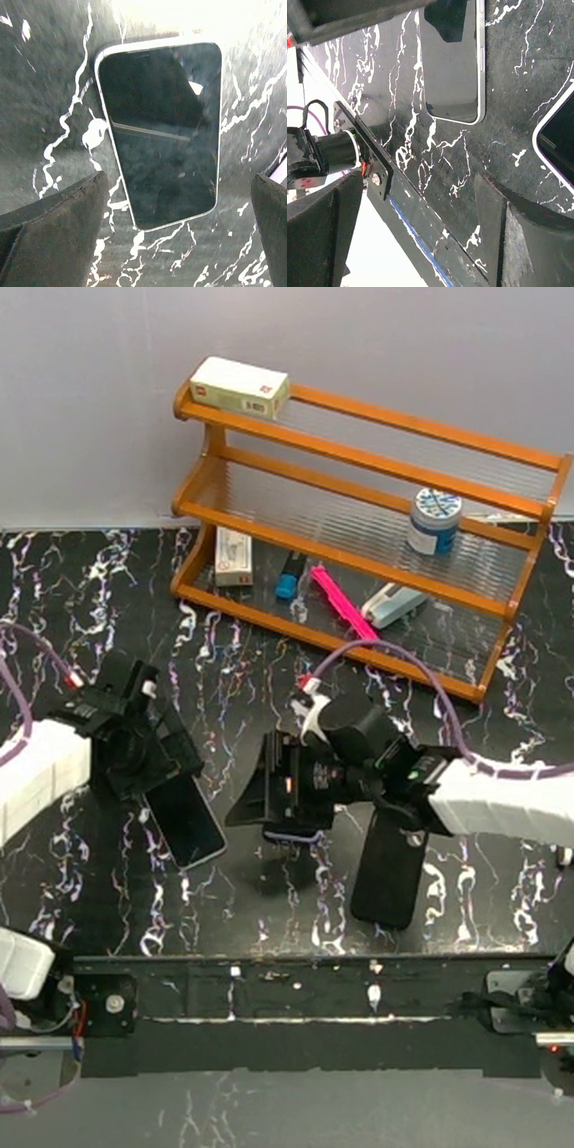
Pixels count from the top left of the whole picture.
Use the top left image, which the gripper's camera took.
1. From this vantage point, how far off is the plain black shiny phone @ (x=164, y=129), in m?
0.174 metres.
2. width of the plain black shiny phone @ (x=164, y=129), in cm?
7.7 centimetres.
